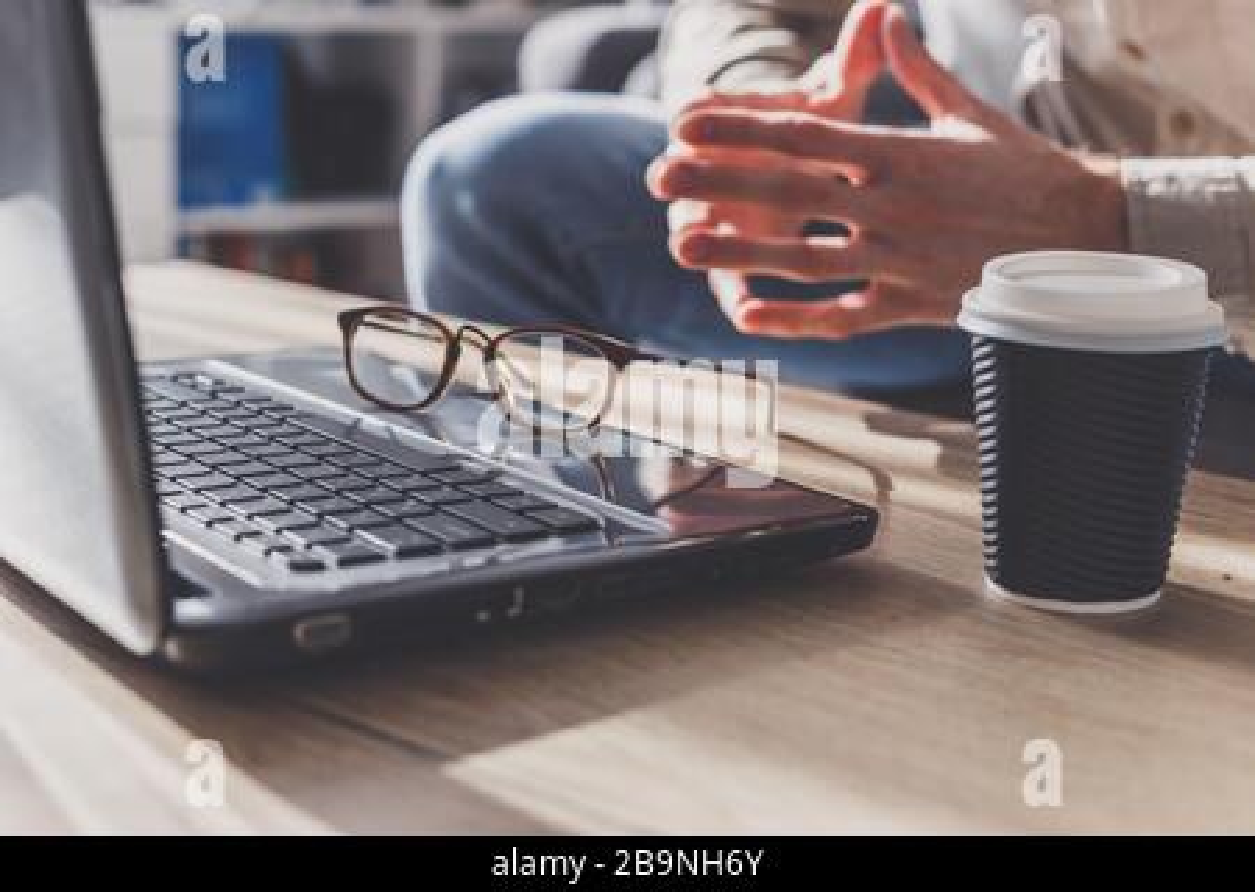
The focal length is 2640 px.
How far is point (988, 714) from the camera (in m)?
0.800
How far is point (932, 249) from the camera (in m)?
1.193
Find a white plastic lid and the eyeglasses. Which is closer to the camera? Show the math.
White plastic lid: at (1094, 302), depth: about 85.0 cm
Eyeglasses: at (508, 366), depth: about 107.6 cm
Compare the depths: 85.0 < 107.6
Closer: white plastic lid
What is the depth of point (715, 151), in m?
1.156
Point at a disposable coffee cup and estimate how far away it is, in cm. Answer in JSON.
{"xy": [1086, 422], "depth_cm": 86.3}
